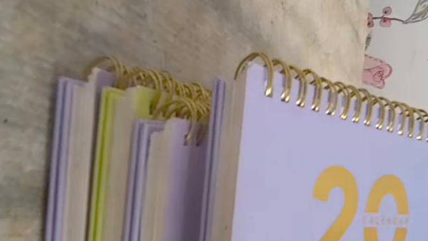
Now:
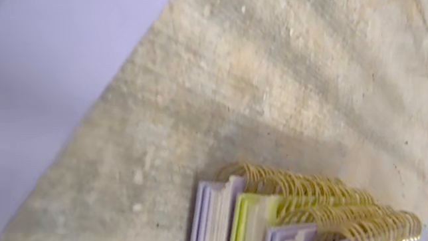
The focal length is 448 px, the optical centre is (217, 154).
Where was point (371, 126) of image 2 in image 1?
[282, 57]
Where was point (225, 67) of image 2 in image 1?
out of view
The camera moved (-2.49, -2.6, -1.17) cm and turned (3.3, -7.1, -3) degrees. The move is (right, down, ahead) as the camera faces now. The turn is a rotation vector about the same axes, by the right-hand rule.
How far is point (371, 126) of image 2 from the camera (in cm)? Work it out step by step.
Match in image 1: (282, 57)
Lens distortion: small, but non-square pixels can throw off triangulation
Depth ≈ 34.7 cm
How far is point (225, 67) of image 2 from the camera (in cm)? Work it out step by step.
Match in image 1: out of view, so can't triangulate
Depth ≈ 17.4 cm
